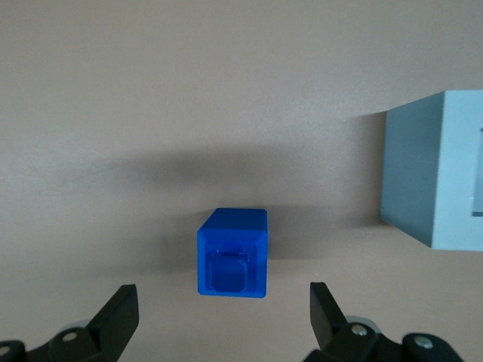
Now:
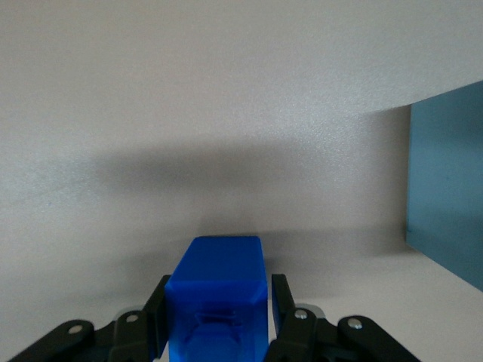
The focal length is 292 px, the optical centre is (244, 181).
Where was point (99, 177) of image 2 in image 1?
[144, 160]
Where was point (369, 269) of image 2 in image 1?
[351, 237]
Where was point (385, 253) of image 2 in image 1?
[364, 225]
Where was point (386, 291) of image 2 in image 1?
[364, 255]
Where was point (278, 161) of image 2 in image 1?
[284, 151]
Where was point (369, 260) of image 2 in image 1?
[351, 230]
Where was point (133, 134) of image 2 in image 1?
[171, 127]
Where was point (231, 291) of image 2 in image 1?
[249, 238]
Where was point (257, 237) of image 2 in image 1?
[265, 210]
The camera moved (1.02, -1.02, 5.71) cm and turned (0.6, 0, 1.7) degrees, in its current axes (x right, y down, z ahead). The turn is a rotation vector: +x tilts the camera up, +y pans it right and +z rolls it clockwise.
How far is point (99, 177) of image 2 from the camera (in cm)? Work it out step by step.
Same point in image 1: (144, 160)
Lens distortion: small
With the camera's turn undone = (144, 160) rotated by (-0.6, 0, -1.7) degrees = (144, 166)
Shift in x = 144 - 99 = 45 px
Pixels from centre = 144 - 244 = -100 px
Depth = (focal length · move right - pixels from centre · move ahead) / shift = (292 · 1.02 - (-100) · 5.71) / 45 = (297.84 - (-571)) / 45 = 868.84 / 45 = 19.3 cm
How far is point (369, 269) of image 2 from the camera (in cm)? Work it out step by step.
Same point in image 1: (351, 237)
Lens distortion: small
With the camera's turn undone = (351, 237) rotated by (-0.6, 0, -1.7) degrees = (353, 237)
Shift in y = 237 - 269 = -32 px
Pixels from centre = 237 - 181 = 56 px
Depth = (focal length · move down - pixels from centre · move ahead) / shift = (292 · (-1.02) - 56 · 5.71) / (-32) = (-297.84 - 319.76) / (-32) = -617.6 / (-32) = 19.3 cm
